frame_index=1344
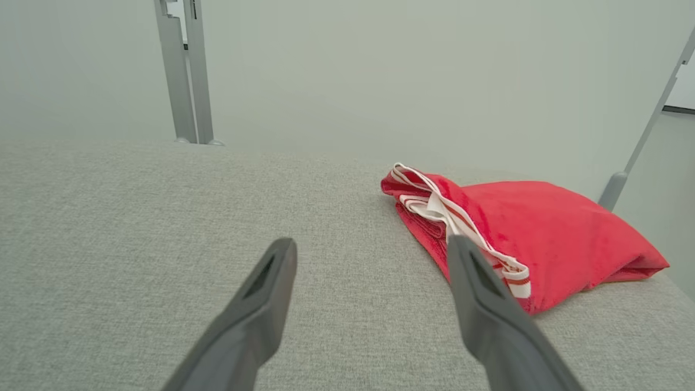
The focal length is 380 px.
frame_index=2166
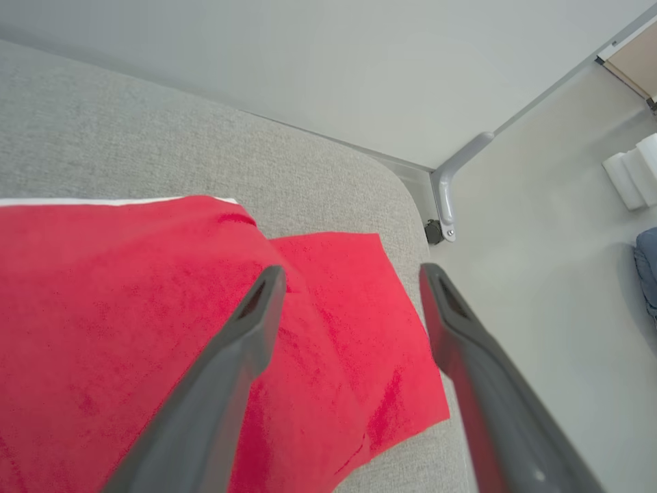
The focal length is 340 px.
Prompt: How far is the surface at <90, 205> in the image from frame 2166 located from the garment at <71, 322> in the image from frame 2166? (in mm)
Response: That's roughly 75 millimetres.

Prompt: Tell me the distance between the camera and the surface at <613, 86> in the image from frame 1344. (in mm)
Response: That's 791 millimetres.

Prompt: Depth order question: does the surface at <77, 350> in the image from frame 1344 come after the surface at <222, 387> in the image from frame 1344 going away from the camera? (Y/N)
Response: Y

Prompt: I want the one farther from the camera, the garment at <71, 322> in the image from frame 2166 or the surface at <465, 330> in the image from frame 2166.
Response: The garment at <71, 322> in the image from frame 2166 is further.

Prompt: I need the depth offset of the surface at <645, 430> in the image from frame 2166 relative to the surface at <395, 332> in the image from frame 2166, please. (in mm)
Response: It's 875 millimetres farther away.

